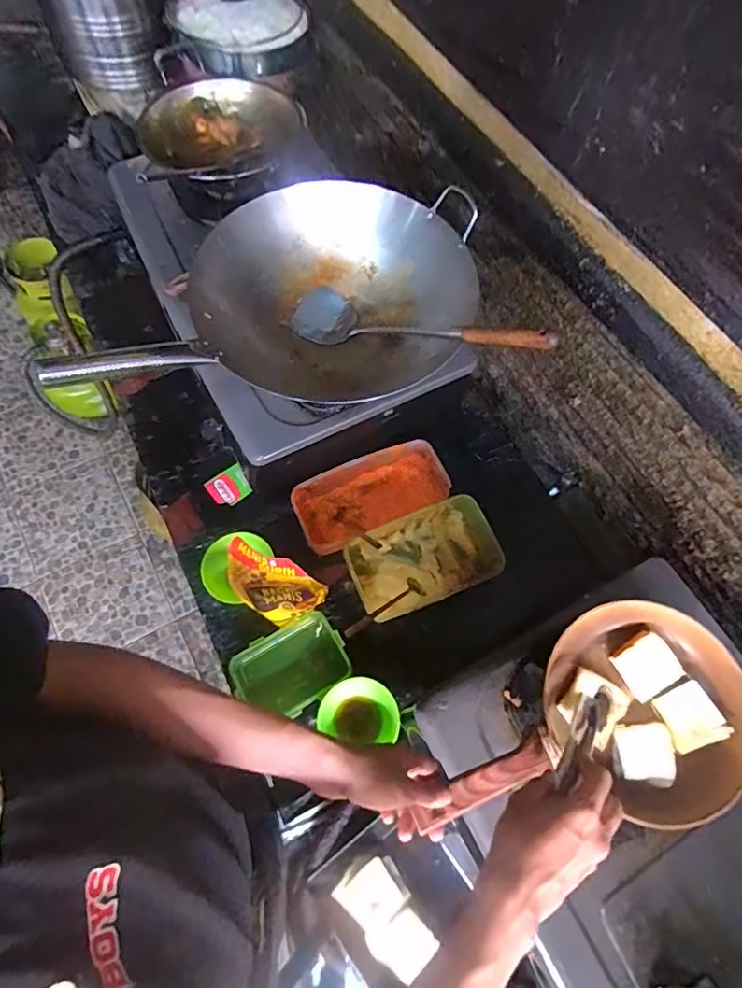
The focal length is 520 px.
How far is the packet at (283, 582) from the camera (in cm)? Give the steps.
Edge pixels: (230, 541), (322, 604)
Real size ≈ 15.5 cm
Size in pixels = sqrt((322 - 230)^2 + (604 - 541)^2) = 112 px
Distance = focal length * real size / size in pixels = 520 * 15.5 / 112 = 72.0 cm
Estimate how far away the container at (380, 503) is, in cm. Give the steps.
Edge pixels: (300, 526), (438, 457)
Real size ≈ 26.6 cm
Size in pixels = sqrt((438 - 300)^2 + (526 - 457)^2) = 154 px
Distance = focal length * real size / size in pixels = 520 * 26.6 / 154 = 89.8 cm
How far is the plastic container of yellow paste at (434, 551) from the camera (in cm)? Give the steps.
Edge pixels: (355, 588), (493, 530)
Real size ≈ 24.2 cm
Size in pixels = sqrt((493 - 355)^2 + (588 - 530)^2) = 150 px
Distance = focal length * real size / size in pixels = 520 * 24.2 / 150 = 83.9 cm
